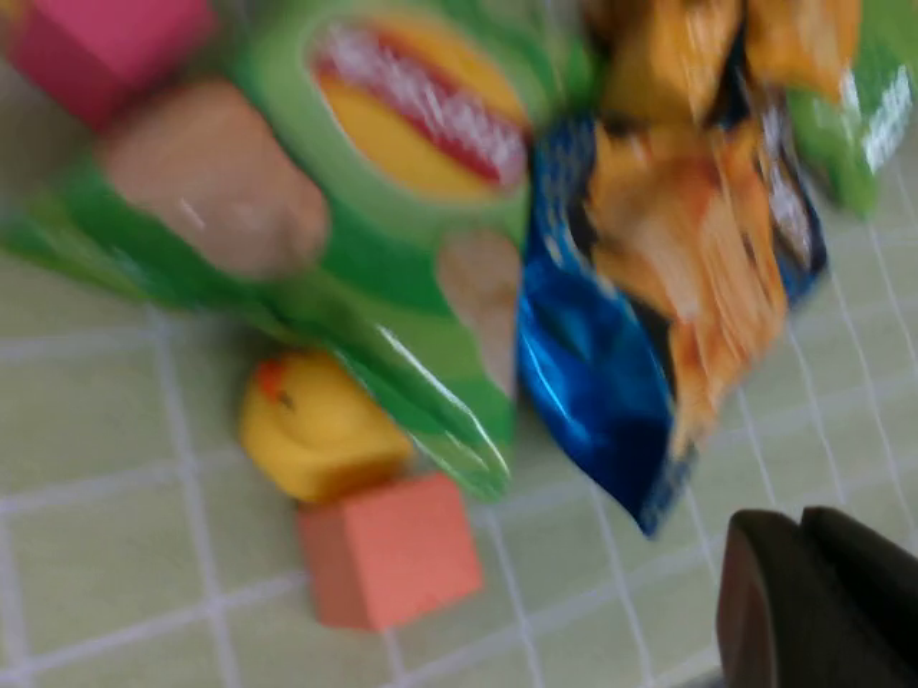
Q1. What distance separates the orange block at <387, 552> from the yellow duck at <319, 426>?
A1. The orange block at <387, 552> and the yellow duck at <319, 426> sit about 3.9 cm from each other.

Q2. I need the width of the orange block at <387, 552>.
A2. A grasp on the orange block at <387, 552> requires a jaw opening of about 4.9 cm.

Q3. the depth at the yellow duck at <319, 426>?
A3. The distance from the camera to the yellow duck at <319, 426> is 23.6 cm.

